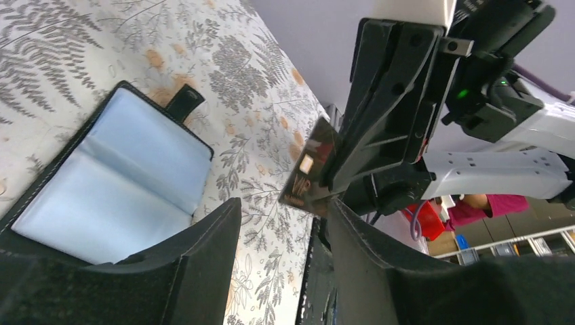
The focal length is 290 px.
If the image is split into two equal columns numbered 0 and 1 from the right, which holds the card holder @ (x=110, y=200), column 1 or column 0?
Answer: Column 1
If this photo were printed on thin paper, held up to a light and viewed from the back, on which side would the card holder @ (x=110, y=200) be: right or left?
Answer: Right
